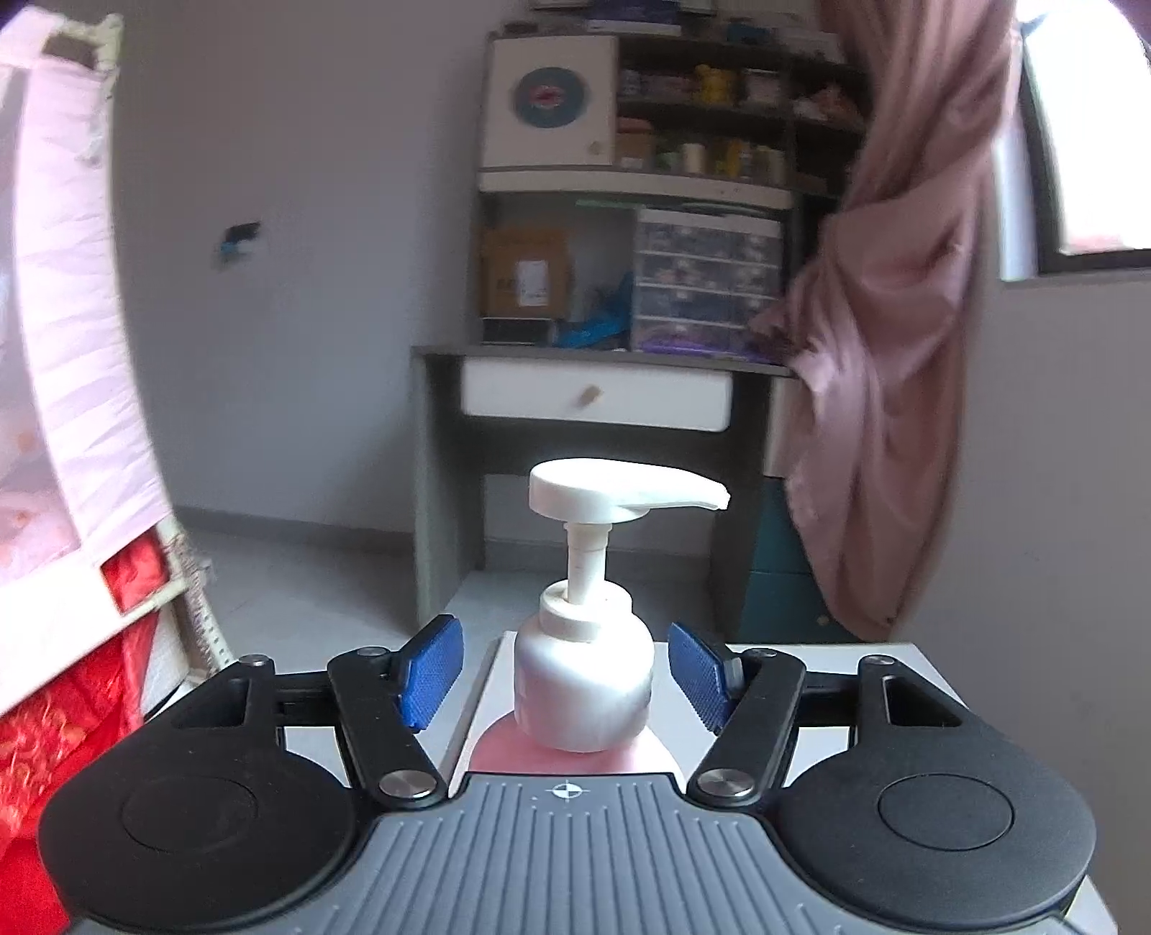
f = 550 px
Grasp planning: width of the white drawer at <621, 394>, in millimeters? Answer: about 136 millimeters
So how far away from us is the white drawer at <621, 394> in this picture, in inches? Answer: about 49.2 inches
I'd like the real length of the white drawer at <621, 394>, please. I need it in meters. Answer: about 0.638 meters
